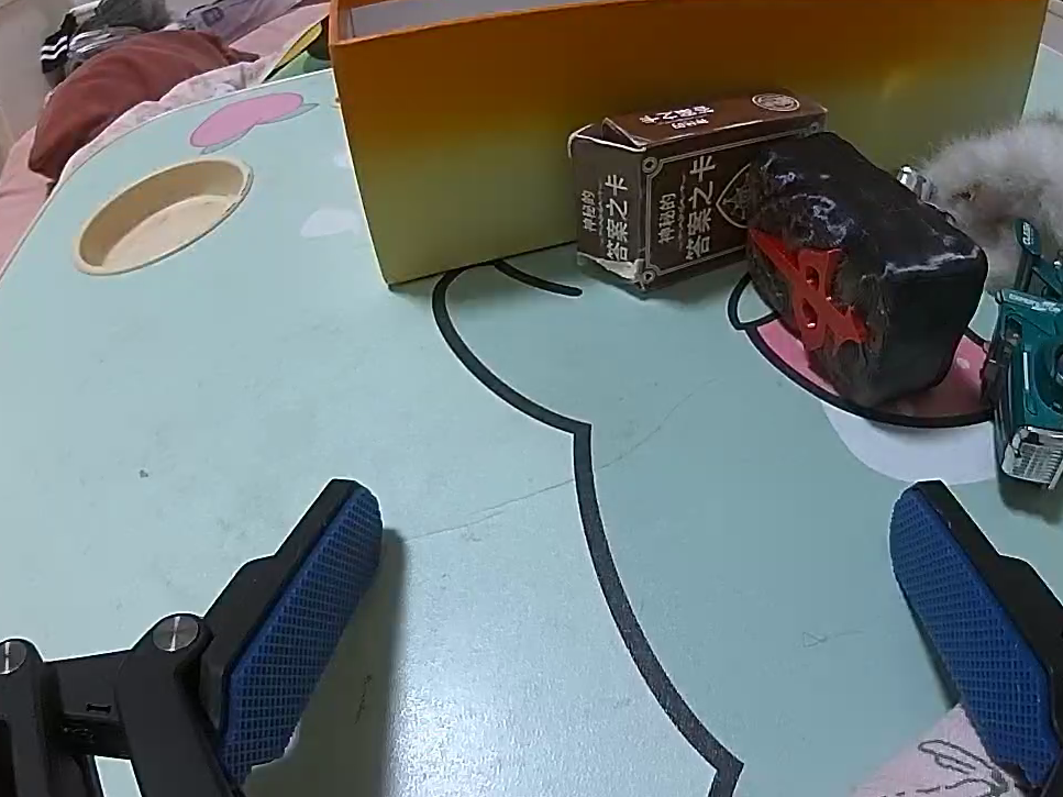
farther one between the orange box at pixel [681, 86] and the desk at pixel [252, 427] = orange box
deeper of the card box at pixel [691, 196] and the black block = card box
